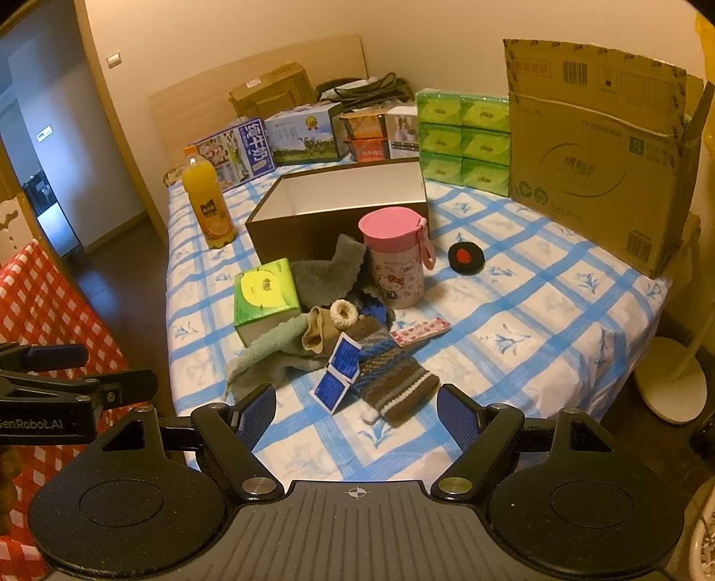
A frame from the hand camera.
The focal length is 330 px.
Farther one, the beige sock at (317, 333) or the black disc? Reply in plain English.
As for the beige sock at (317, 333) and the black disc, the farther away is the black disc.
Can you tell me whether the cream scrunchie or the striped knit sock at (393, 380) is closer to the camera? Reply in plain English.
Of the cream scrunchie and the striped knit sock at (393, 380), the one in front from the camera's view is the striped knit sock.
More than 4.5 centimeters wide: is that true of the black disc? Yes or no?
Yes.
